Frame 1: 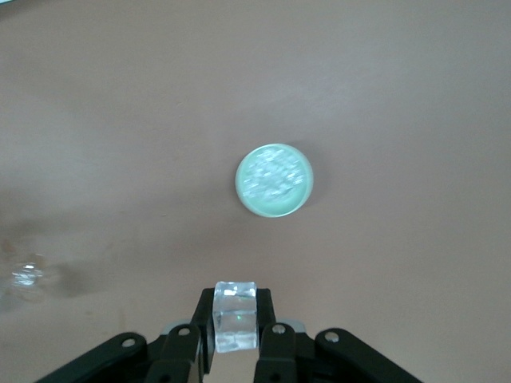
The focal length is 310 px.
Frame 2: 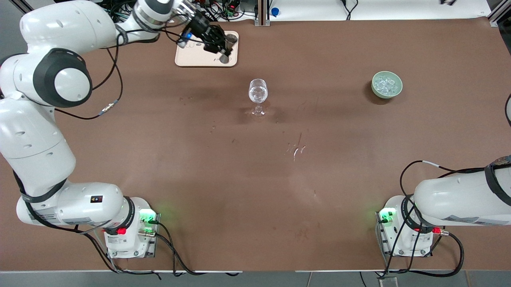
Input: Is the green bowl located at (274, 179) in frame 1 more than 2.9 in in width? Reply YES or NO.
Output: YES
